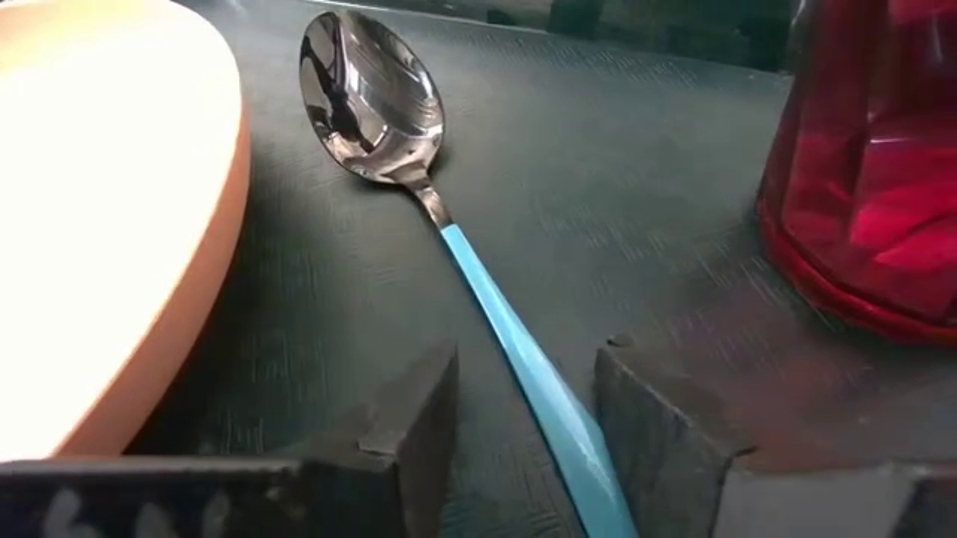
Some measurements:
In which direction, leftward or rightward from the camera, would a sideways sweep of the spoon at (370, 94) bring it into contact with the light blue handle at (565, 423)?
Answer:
rightward
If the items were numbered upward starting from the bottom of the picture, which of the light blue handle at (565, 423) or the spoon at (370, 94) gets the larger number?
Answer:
the spoon
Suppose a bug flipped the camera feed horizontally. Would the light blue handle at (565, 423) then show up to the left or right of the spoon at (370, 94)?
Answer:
left
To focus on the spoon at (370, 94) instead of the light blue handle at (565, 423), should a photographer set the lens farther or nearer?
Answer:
farther
